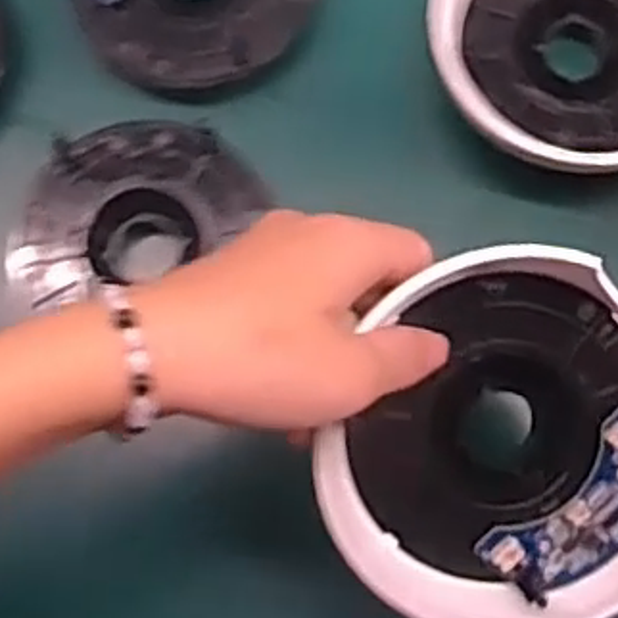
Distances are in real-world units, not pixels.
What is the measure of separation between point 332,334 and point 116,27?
0.22m

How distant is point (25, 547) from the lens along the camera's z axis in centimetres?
42.9

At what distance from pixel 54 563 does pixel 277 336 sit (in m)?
0.21

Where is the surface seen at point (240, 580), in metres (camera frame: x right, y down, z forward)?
(-0.029, 0.115, 0.451)

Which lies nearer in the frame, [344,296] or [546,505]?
[344,296]

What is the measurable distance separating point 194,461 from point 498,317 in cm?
16.6

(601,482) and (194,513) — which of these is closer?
(601,482)

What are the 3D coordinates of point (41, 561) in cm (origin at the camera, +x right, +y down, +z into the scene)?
(-10.8, 10.2, 43.1)

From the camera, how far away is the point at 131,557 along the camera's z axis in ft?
1.46

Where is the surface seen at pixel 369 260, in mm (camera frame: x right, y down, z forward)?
(17, -14, 313)

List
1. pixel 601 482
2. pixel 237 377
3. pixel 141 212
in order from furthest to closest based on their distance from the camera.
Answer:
pixel 141 212 → pixel 601 482 → pixel 237 377

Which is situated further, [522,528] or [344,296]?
[522,528]

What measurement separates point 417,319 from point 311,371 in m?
0.07

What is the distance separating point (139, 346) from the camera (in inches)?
10.61

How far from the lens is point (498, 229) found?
447mm

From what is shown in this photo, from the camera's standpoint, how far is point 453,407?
337mm

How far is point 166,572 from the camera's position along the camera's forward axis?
1.468 ft

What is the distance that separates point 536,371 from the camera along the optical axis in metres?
0.34

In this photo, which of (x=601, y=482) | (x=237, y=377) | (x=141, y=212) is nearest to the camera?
(x=237, y=377)

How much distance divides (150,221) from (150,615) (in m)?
0.16

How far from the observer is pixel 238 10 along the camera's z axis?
454mm

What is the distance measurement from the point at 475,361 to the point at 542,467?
0.04 meters

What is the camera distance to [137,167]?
443mm
